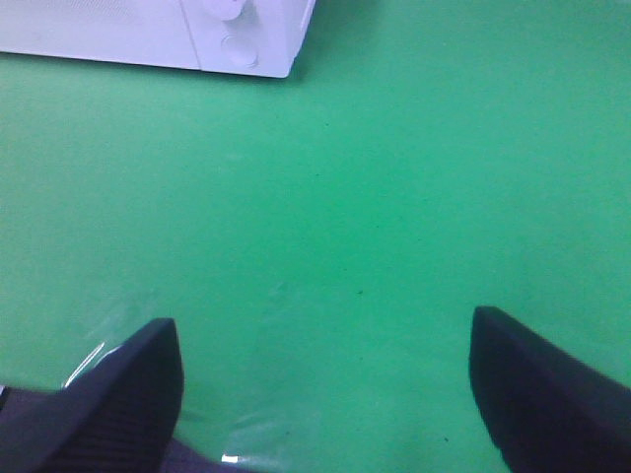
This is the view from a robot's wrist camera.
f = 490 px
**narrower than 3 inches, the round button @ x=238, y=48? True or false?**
True.

